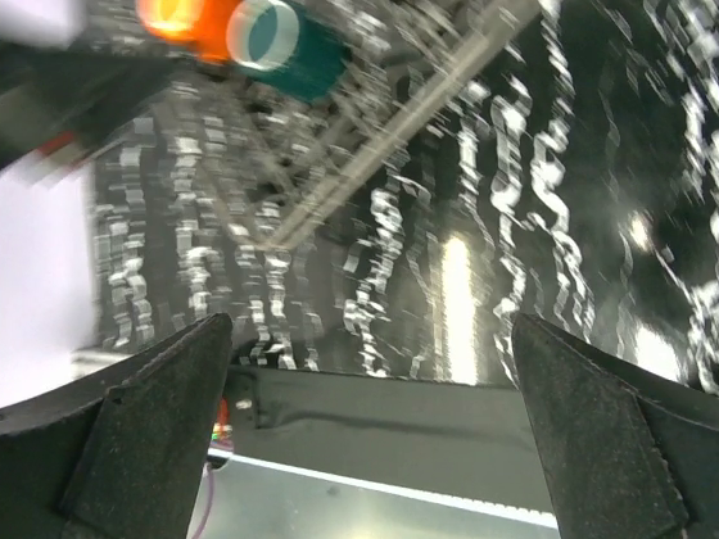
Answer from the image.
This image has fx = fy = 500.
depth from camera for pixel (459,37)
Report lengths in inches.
approx. 18.9 in
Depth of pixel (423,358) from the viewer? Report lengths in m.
approx. 0.529 m
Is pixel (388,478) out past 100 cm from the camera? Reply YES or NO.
NO
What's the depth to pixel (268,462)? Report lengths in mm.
approx. 646 mm
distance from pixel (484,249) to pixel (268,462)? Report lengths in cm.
approx. 39.0 cm
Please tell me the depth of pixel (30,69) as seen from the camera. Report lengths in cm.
approx. 24.4 cm
